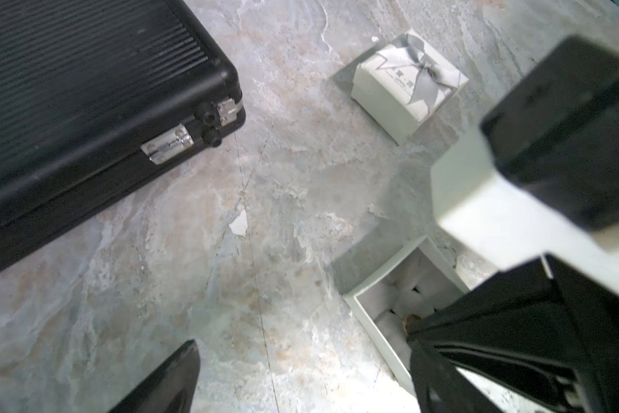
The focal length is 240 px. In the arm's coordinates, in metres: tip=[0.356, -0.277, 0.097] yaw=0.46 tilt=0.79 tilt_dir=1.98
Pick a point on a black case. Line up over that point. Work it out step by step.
Black case: pixel (93, 76)
Spot straight below the gripper: (299, 323)
Offset right in the image ≈ -0.139 m
Offset up in the image ≈ 0.149 m
Image right, in the arm's axes = (cos(yaw), sin(yaw)) = (cos(0.46), sin(0.46)) = (0.896, 0.444)
Image up, in the arm's axes = (-sin(yaw), cos(yaw)) = (-0.444, 0.896)
Move = offset right · image right + offset up · image up = -0.139 · (0.896, 0.444) + 0.149 · (-0.444, 0.896) = (-0.191, 0.072) m
New position = tip + move = (0.356, -0.277) + (-0.191, 0.072) = (0.165, -0.205) m
Length of the move = √((-0.191)² + 0.072²) = 0.204 m
Already lined up (within 0.02 m)? 0.204 ≥ 0.02, so no
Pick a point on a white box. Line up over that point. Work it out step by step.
White box: pixel (405, 79)
Spot straight below the gripper: (299, 323)
Offset right in the image ≈ 0.091 m
Offset up in the image ≈ 0.187 m
Image right, in the arm's axes = (cos(yaw), sin(yaw)) = (cos(0.46), sin(0.46)) = (0.896, 0.444)
Image up, in the arm's axes = (-sin(yaw), cos(yaw)) = (-0.444, 0.896)
Move = offset right · image right + offset up · image up = 0.091 · (0.896, 0.444) + 0.187 · (-0.444, 0.896) = (-0.001, 0.208) m
New position = tip + move = (0.356, -0.277) + (-0.001, 0.208) = (0.355, -0.069) m
Length of the move = √((-0.001)² + 0.208²) = 0.208 m
Already lined up (within 0.02 m)? 0.208 ≥ 0.02, so no
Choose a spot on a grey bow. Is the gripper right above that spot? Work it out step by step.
Grey bow: pixel (410, 54)
Spot straight below the gripper: (299, 323)
Offset right in the image ≈ 0.098 m
Offset up in the image ≈ 0.211 m
Image right, in the arm's axes = (cos(yaw), sin(yaw)) = (cos(0.46), sin(0.46)) = (0.896, 0.444)
Image up, in the arm's axes = (-sin(yaw), cos(yaw)) = (-0.444, 0.896)
Move = offset right · image right + offset up · image up = 0.098 · (0.896, 0.444) + 0.211 · (-0.444, 0.896) = (-0.006, 0.233) m
New position = tip + move = (0.356, -0.277) + (-0.006, 0.233) = (0.350, -0.044) m
Length of the move = √((-0.006)² + 0.233²) = 0.233 m
Lined up (within 0.02 m)? 0.233 ≥ 0.02, so no
